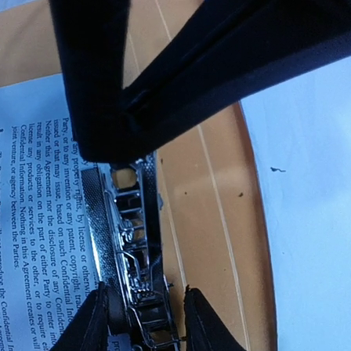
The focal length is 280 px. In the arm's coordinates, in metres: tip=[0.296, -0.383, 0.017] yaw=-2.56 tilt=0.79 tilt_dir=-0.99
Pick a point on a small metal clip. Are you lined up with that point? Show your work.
Small metal clip: at (133, 249)
Spot straight below the gripper: (144, 298)
Gap right in the picture ~ -0.003 m
Gap up in the picture ~ 0.020 m
Picture right, in the arm's axes = (cos(yaw), sin(yaw)) = (cos(-2.56), sin(-2.56)) = (-0.836, -0.549)
Picture up, in the arm's axes = (-sin(yaw), cos(yaw)) = (0.549, -0.836)
Move = gap right * picture right + gap up * picture up = -0.003 * (-0.836, -0.549) + 0.020 * (0.549, -0.836) = (0.013, -0.015) m
Goal = tip + move = (0.296, -0.383) + (0.013, -0.015) = (0.309, -0.398) m
Distance to move = sqrt(0.013**2 + (-0.015)**2) = 0.01985 m
Lined up (within 0.02 m)? 0.01985 < 0.02, so yes
